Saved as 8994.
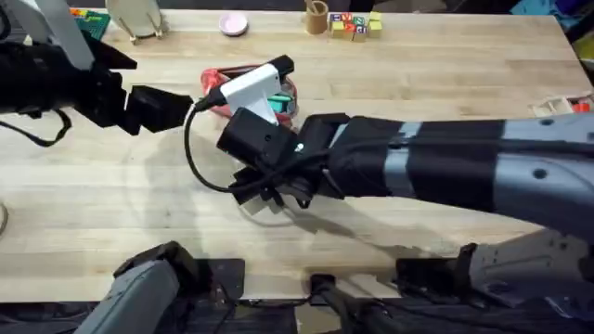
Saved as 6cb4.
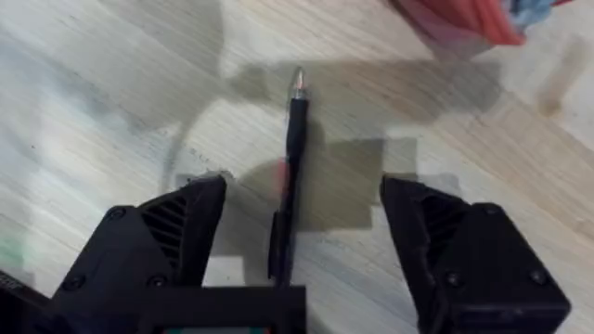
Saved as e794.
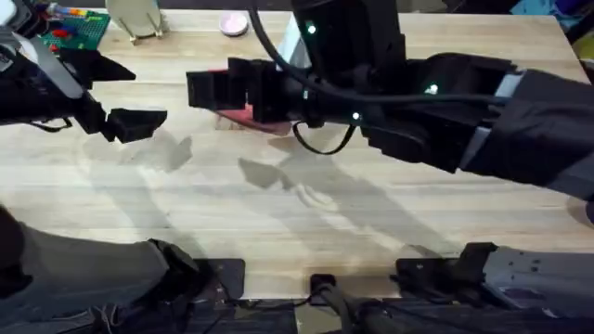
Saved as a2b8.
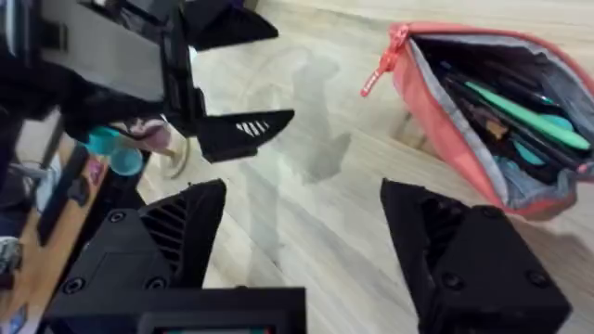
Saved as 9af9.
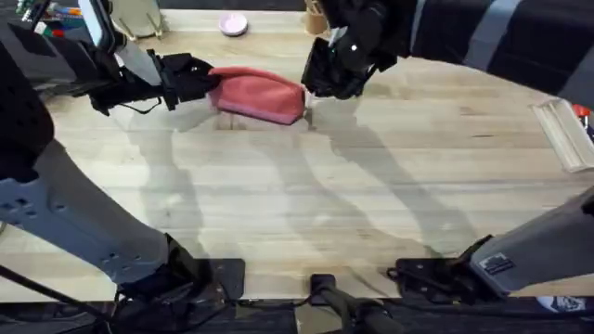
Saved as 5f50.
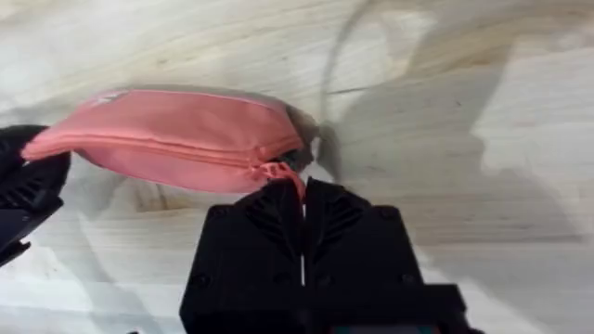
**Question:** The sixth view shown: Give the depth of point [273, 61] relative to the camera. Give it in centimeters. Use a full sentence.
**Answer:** Relative to the camera, point [273, 61] sits at a depth of 28.0 centimetres.

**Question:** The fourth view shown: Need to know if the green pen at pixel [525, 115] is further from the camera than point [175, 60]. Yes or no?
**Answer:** no

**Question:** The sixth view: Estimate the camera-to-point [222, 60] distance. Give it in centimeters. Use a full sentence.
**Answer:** Seen from the camera, point [222, 60] lies at a depth of 29.5 centimetres.

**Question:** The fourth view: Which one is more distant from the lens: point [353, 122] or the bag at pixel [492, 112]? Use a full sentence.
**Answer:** When point [353, 122] and the bag at pixel [492, 112] are compared by camera distance, the farther is point [353, 122].

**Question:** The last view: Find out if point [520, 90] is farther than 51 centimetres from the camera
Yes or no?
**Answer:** no

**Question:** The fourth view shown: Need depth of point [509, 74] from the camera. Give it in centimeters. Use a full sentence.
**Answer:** Seen from the camera, point [509, 74] lies at a depth of 30.4 centimetres.

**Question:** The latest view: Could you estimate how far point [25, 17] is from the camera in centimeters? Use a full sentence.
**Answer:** Point [25, 17] sits 35.4 centimetres from the camera.

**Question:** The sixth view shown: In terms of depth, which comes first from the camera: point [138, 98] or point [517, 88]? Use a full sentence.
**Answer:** In the depth comparison of point [138, 98] and point [517, 88], the closer one is point [517, 88].

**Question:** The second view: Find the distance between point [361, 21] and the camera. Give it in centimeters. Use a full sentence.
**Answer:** Relative to the camera, point [361, 21] sits at a depth of 19.9 centimetres.

